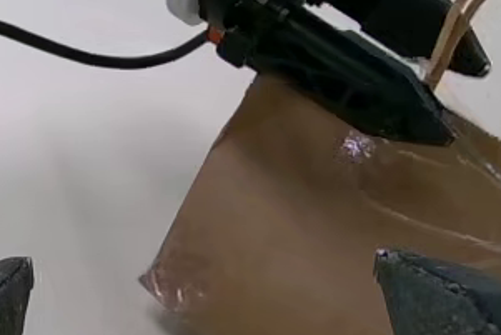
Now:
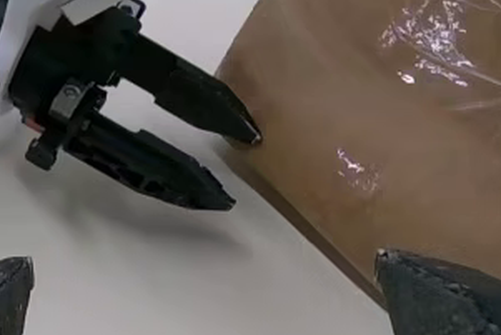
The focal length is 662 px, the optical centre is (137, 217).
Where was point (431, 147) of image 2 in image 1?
hidden
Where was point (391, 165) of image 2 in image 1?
hidden
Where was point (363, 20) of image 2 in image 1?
hidden
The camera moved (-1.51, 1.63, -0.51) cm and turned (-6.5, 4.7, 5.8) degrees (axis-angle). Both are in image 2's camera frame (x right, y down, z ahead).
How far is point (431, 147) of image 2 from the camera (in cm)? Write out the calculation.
Same point in image 1: hidden, so can't triangulate
Estimated depth ≈ 26.1 cm
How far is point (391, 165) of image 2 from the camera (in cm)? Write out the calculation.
Same point in image 1: hidden, so can't triangulate
Estimated depth ≈ 27.1 cm
